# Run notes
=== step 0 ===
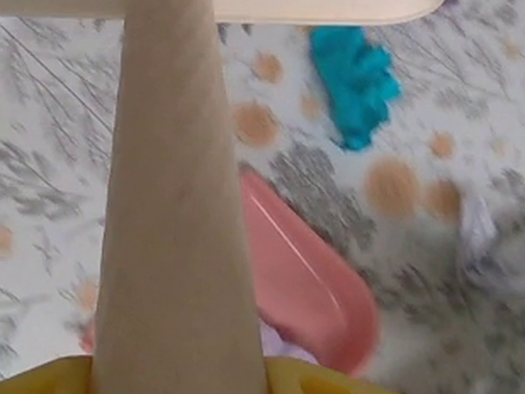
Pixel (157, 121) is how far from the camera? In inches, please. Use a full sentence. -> From the lens, pixel (157, 121) is about 4.2 inches away.
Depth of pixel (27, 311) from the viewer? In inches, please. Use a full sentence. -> The depth of pixel (27, 311) is 13.7 inches.
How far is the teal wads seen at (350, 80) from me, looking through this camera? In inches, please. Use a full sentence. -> From where the picture was taken, the teal wads seen at (350, 80) are about 16.5 inches away.
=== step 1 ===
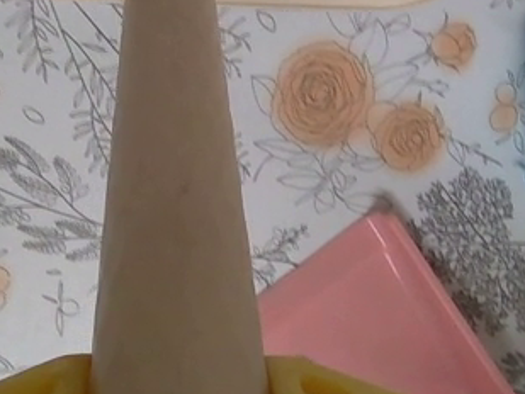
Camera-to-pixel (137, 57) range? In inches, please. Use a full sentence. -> From the viewpoint of this photo, pixel (137, 57) is 4.6 inches away.
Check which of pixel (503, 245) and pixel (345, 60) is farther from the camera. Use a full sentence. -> Comparing how far pixel (503, 245) and pixel (345, 60) are from the camera, the farther is pixel (503, 245).
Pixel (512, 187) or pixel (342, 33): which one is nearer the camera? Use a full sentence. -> Of pixel (512, 187) and pixel (342, 33), the shallower in depth is pixel (342, 33).
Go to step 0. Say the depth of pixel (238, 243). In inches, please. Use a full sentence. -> Relative to the camera, pixel (238, 243) sits at a depth of 3.8 inches.
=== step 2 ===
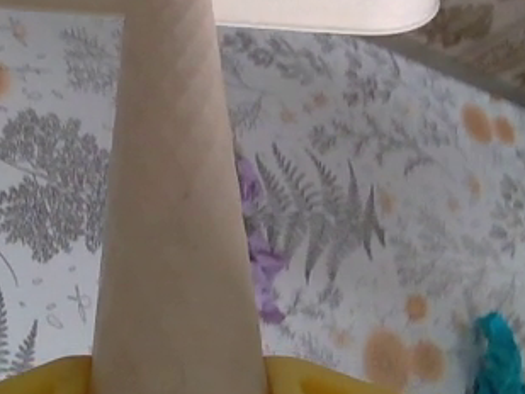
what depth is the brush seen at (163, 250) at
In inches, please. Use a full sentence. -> The camera's distance to the brush seen at (163, 250) comes out to 3.4 inches.
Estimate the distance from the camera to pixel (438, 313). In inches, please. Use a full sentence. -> The image puts pixel (438, 313) at a depth of 21.2 inches.
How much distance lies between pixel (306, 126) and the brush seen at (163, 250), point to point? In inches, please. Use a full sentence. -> distance from pixel (306, 126) to the brush seen at (163, 250) is roughly 16.9 inches
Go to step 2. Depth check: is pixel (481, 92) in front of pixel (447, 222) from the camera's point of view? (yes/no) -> No
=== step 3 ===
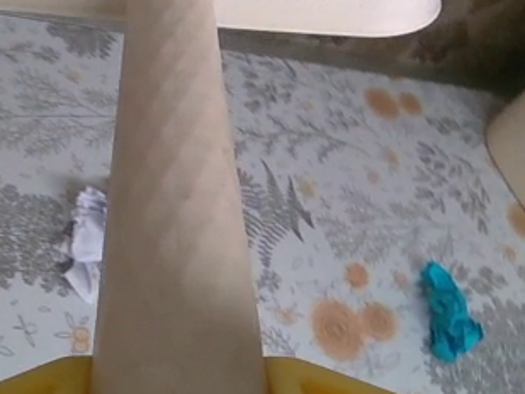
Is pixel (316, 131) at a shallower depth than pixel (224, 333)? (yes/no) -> No
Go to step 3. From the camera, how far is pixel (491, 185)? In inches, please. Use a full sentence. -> Looking through the camera, pixel (491, 185) is about 27.8 inches away.
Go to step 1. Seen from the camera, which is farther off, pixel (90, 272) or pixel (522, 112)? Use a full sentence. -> Of pixel (90, 272) and pixel (522, 112), the one with the larger depth is pixel (522, 112).
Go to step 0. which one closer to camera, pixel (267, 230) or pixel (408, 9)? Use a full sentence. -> When pixel (267, 230) and pixel (408, 9) are compared by distance to the camera, the closer is pixel (408, 9).
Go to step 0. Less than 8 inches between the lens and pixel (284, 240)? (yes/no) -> No
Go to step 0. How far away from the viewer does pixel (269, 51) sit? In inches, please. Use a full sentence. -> Pixel (269, 51) is at a depth of 16.9 inches.
